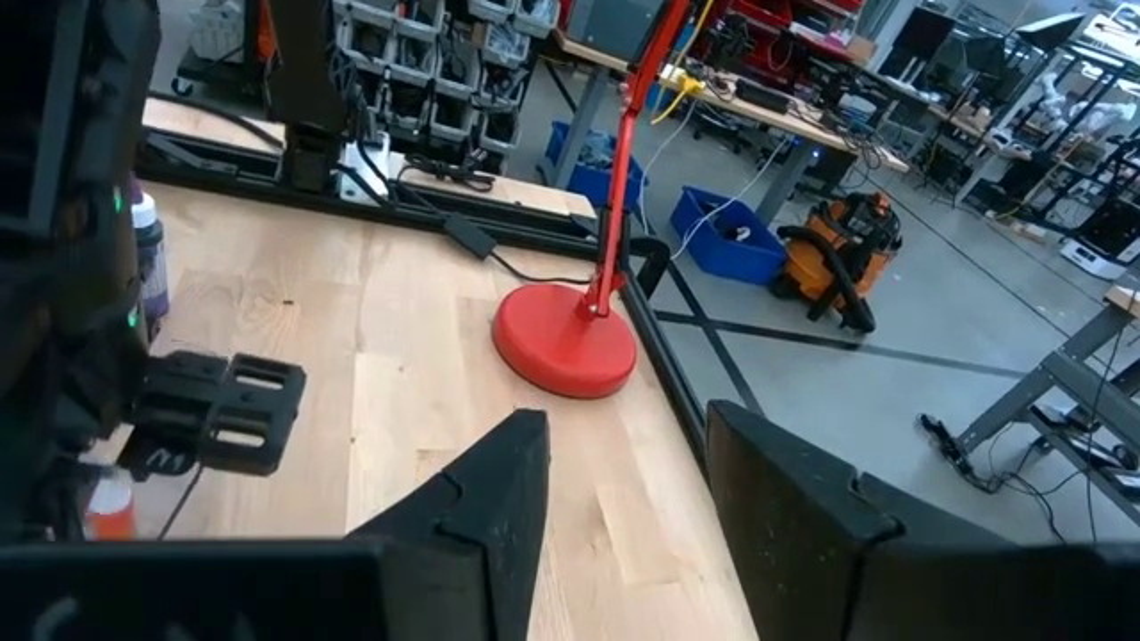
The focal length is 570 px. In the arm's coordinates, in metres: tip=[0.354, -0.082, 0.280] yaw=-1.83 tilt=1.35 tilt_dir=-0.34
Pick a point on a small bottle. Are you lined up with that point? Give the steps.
Small bottle: at (161, 312)
Going straight down, the gripper lands: below the image
Gap right in the image: about -0.250 m
Gap up in the image: about 0.276 m
Image right, in the arm's axes = (cos(yaw), sin(yaw)) = (cos(-1.83), sin(-1.83)) = (-0.256, -0.967)
Image up, in the arm's axes = (-sin(yaw), cos(yaw)) = (0.967, -0.256)
Move = gap right * image right + gap up * image up = -0.250 * (-0.256, -0.967) + 0.276 * (0.967, -0.256) = (0.331, 0.171) m
Goal = tip + move = (0.354, -0.082) + (0.331, 0.171) = (0.685, 0.089) m
Distance to move = sqrt(0.331^2 + 0.171^2) = 0.373 m
Lined up (within 0.02 m)? 0.373 >= 0.02, so no
